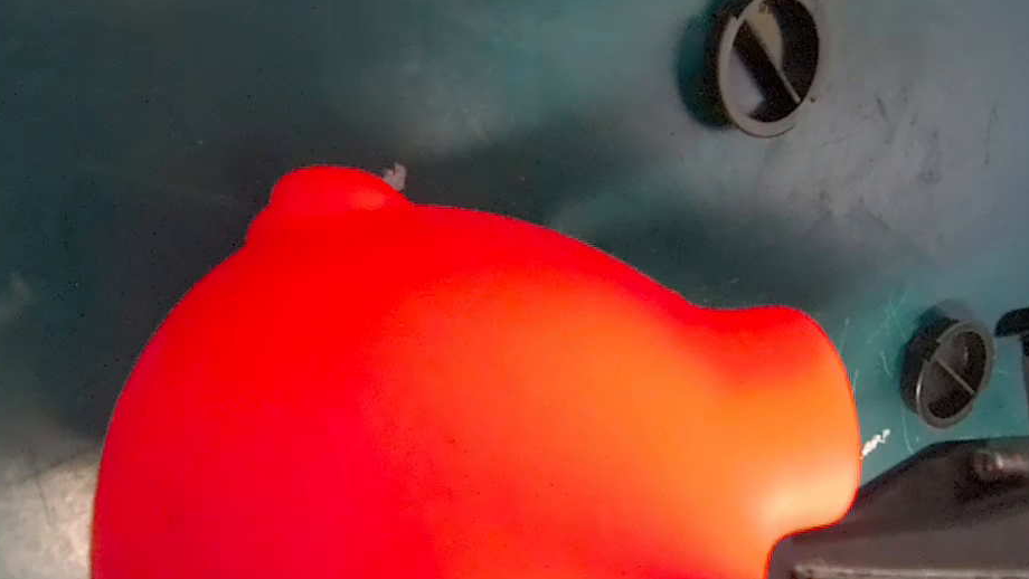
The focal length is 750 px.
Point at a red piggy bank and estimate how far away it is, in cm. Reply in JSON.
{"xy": [461, 471], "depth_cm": 8.7}
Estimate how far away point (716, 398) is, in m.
0.096
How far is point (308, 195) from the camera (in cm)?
11.6
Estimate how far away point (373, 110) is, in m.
0.155
